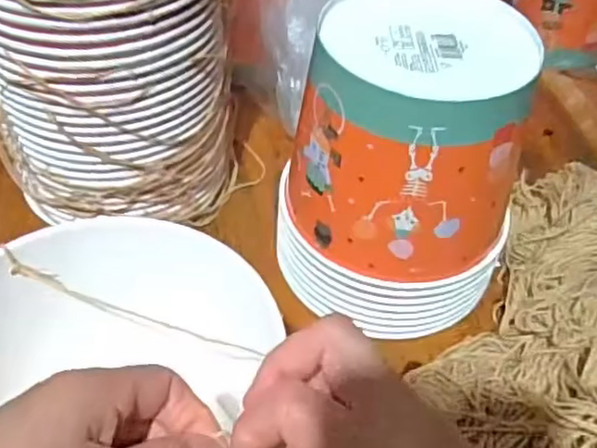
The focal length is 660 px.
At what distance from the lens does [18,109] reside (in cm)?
42.4

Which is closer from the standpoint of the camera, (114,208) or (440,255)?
(440,255)

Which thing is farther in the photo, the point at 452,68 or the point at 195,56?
the point at 195,56

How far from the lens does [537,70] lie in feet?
1.183

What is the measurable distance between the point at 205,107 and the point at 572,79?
1.418ft

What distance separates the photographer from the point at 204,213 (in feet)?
1.720

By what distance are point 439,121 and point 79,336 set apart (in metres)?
0.220

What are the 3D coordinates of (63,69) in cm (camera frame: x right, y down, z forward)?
(-13.8, -9.1, 38.8)

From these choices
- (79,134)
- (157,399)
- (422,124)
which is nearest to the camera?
(157,399)

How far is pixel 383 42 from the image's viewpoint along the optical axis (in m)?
0.386

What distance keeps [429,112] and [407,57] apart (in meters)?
0.054

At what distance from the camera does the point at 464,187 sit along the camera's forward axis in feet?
1.226

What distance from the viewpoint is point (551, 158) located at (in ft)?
2.067

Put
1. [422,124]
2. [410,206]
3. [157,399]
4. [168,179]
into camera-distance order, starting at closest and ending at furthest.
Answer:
[157,399] → [422,124] → [410,206] → [168,179]

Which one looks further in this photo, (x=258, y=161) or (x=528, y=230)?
(x=258, y=161)

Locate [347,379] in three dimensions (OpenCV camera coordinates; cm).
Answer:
(1.8, 5.7, 24.4)

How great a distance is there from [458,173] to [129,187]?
0.227 meters

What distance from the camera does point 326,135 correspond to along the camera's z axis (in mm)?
382

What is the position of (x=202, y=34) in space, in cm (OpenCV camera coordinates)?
(-6.3, -12.4, 43.1)

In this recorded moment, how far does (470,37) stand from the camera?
1.280 ft

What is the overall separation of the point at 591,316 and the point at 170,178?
29.5 cm

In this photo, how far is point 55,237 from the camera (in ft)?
1.087
